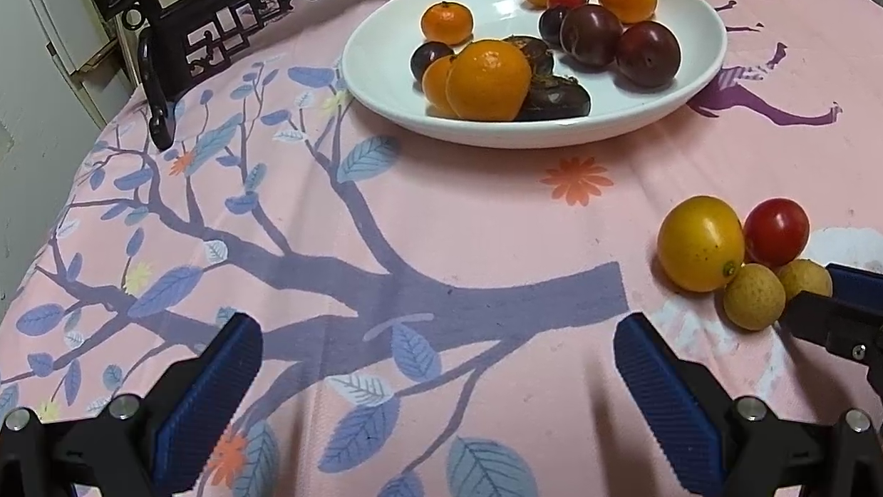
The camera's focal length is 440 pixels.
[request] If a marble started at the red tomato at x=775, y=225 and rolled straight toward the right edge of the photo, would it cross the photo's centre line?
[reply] No.
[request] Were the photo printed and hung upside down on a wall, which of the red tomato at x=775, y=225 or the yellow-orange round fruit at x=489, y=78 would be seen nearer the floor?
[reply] The yellow-orange round fruit.
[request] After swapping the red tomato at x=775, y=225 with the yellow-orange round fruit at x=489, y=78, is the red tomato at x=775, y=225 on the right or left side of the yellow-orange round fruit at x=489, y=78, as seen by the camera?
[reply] Left.
